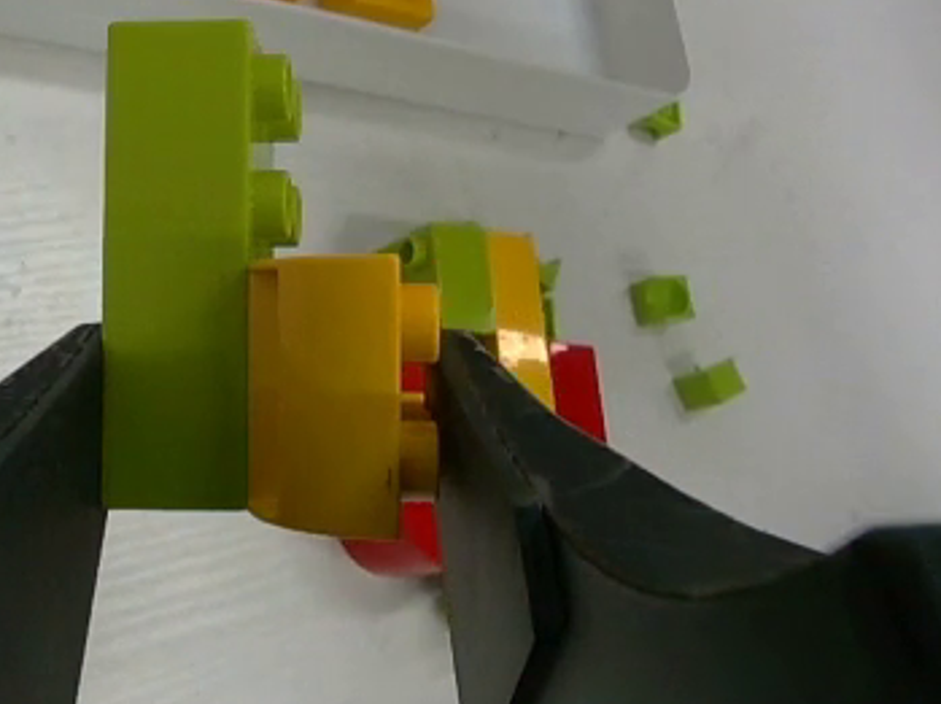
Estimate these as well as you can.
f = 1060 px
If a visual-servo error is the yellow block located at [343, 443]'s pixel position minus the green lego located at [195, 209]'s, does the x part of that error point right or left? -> right
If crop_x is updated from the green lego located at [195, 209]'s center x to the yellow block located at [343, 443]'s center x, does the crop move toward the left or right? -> right
